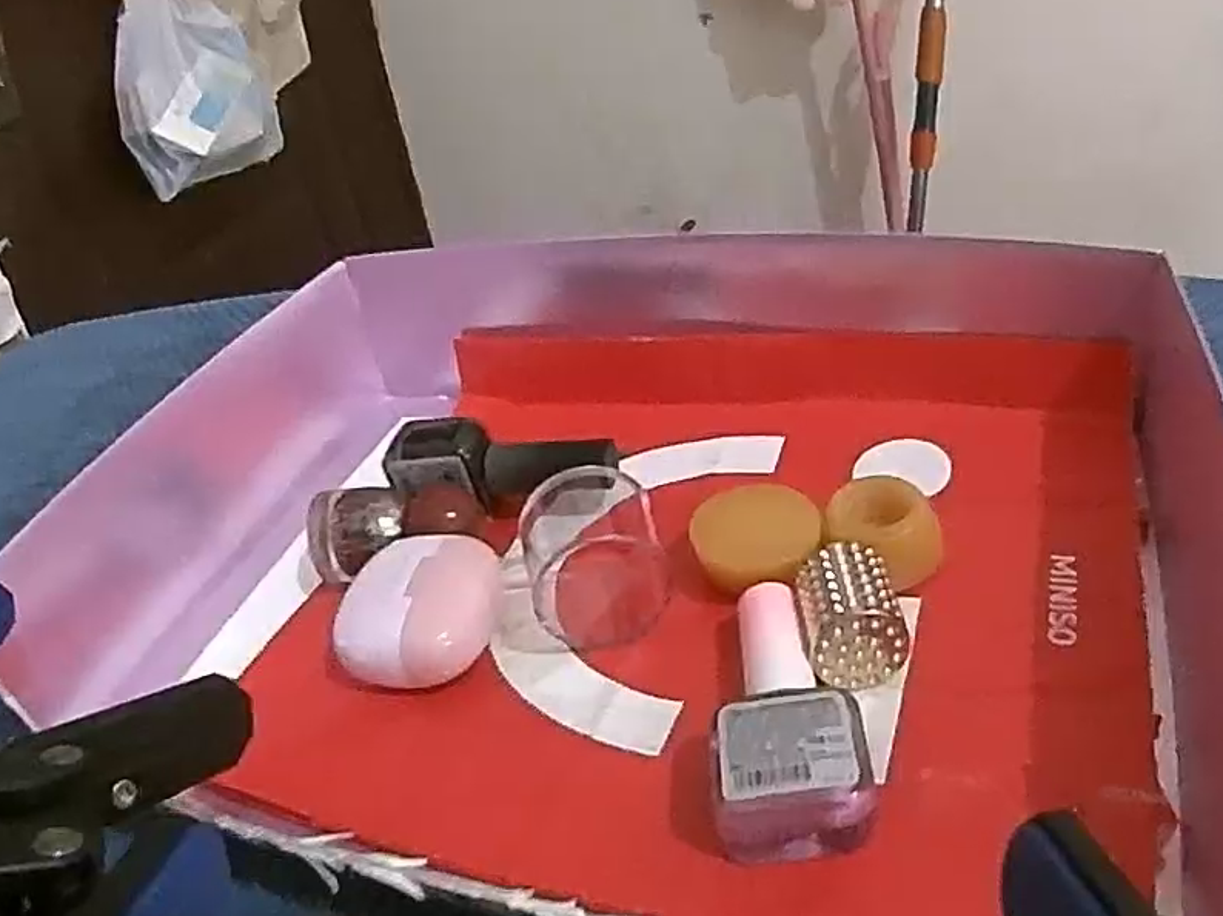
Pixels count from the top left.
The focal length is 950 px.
**Question:** Would a gripper entering from the right border of the photo reach the lilac earbud case near (416, 636) sooner than one entering from the left border?
**Answer:** no

**Question:** Of left or right, which half of the picture lacks the lilac earbud case near (416, 636)?
**Answer:** right

